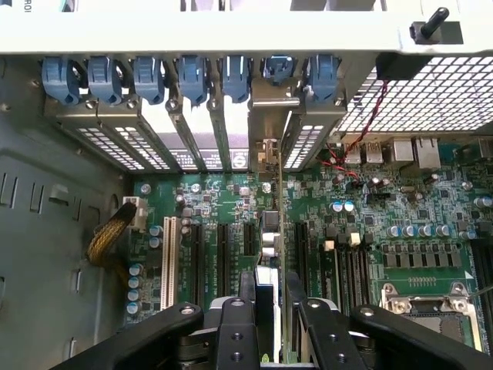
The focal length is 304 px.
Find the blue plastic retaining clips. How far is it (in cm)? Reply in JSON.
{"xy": [146, 76], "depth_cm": 13.6}
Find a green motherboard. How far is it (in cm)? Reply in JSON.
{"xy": [431, 193], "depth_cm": 25.3}
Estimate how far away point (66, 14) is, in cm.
11.1
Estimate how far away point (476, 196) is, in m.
0.25
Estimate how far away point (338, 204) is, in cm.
24.3
